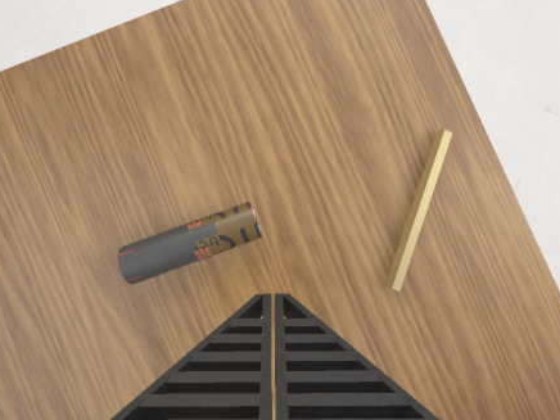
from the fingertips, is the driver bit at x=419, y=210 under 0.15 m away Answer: Yes.
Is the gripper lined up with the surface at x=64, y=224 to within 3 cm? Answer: No.
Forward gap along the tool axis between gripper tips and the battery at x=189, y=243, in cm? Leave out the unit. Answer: 3.2
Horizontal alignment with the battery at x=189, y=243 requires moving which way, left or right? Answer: left
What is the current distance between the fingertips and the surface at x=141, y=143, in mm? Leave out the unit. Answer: 83
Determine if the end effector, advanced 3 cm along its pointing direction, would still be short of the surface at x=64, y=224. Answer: Yes.
